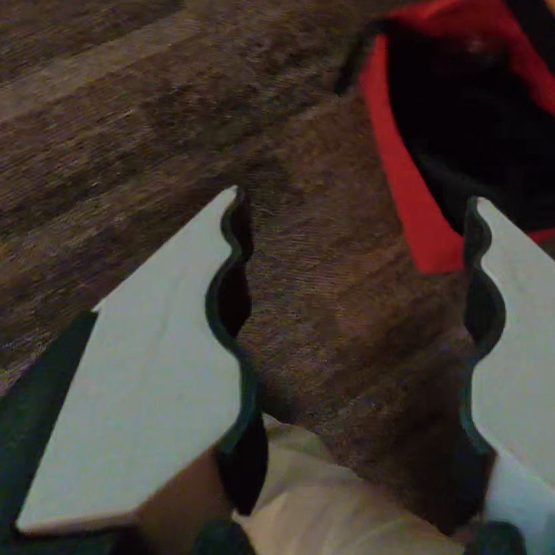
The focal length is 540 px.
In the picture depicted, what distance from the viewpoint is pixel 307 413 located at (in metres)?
1.011

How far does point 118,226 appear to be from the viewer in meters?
1.044

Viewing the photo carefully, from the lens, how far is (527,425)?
0.228 ft

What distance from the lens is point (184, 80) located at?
1075mm

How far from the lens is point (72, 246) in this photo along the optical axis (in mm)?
1039

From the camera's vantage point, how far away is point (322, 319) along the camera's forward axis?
103.0 centimetres

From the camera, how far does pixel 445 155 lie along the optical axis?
777mm

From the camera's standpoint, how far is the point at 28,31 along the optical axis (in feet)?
3.545
